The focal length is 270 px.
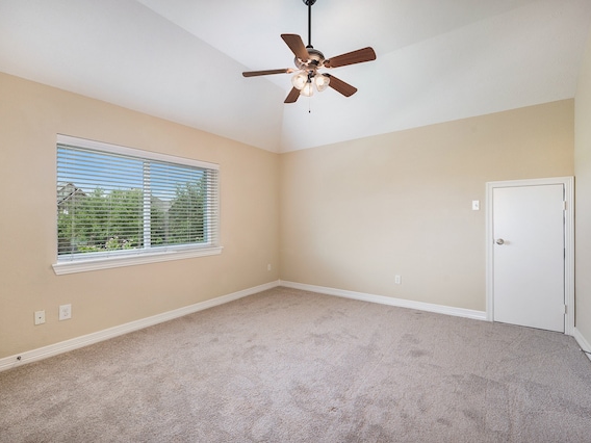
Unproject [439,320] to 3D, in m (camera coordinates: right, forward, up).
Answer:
(1.75, 3.27, -1.21)

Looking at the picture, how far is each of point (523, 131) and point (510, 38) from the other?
1.02m

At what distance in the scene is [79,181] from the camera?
110 inches

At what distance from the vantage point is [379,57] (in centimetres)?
303

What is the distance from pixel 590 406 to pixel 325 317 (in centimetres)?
232

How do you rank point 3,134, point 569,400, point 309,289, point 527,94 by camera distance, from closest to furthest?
point 569,400 → point 3,134 → point 527,94 → point 309,289

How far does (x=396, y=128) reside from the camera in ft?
12.5

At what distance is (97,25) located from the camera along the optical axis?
7.66 feet

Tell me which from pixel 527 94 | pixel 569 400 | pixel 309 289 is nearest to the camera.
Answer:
pixel 569 400

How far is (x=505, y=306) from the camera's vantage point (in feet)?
10.3

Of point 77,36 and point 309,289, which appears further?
point 309,289

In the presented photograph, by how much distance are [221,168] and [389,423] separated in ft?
11.7

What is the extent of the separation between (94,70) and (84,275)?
197cm

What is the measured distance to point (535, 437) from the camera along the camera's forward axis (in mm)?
1520

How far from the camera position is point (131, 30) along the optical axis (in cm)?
247

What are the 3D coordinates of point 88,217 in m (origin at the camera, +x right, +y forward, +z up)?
(-2.13, 2.87, 0.04)

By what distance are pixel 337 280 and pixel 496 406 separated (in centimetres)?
276

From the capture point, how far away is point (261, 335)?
2.95 meters

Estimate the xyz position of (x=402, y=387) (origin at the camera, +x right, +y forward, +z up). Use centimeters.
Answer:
(79, 200, -123)

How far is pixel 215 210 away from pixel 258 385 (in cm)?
260

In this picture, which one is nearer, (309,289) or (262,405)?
(262,405)

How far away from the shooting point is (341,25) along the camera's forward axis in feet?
8.21

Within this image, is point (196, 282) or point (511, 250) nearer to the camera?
point (511, 250)
